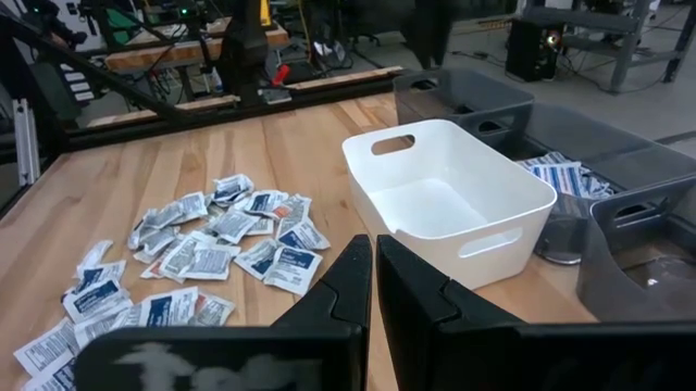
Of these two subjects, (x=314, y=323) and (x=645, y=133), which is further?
(x=645, y=133)

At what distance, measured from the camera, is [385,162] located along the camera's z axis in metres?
0.43

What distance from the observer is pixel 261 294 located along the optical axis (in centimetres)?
32.8

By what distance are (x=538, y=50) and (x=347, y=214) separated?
3.33 metres

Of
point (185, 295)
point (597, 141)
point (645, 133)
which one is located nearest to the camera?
point (185, 295)

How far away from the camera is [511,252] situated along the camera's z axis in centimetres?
29.0

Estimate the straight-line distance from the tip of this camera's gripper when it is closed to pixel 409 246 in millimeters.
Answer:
160

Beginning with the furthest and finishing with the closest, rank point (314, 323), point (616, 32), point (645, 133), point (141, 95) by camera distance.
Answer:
1. point (616, 32)
2. point (645, 133)
3. point (141, 95)
4. point (314, 323)

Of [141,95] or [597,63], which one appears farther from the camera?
[597,63]

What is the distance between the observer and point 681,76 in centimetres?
290.9

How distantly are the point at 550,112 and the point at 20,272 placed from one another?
64.6 centimetres

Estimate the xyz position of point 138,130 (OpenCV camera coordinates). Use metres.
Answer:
(-0.404, -0.121, 0.686)

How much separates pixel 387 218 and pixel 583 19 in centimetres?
329.4

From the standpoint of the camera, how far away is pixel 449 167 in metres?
0.43

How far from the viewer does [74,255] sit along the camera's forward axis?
1.314ft

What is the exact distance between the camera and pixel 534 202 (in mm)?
304

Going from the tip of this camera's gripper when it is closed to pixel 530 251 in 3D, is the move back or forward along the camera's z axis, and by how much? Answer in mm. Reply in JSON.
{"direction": "forward", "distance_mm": 190}

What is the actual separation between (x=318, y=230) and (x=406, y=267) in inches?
12.61

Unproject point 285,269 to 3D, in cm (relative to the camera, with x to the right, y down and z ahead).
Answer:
(-5.9, 7.5, 34.4)

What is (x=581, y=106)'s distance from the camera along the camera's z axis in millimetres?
2610

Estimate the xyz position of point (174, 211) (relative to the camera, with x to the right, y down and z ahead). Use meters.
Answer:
(-0.213, 0.023, 0.438)

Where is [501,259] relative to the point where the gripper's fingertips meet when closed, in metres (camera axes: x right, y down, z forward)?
(0.118, 0.036, 0.182)

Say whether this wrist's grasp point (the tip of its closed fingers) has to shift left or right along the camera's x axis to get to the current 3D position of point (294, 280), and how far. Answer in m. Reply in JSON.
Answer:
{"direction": "left", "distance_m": 0.059}

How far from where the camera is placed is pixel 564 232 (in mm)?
305

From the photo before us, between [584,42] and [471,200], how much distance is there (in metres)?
3.42

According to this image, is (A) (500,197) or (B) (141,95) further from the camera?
(B) (141,95)

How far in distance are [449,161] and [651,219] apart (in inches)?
7.82
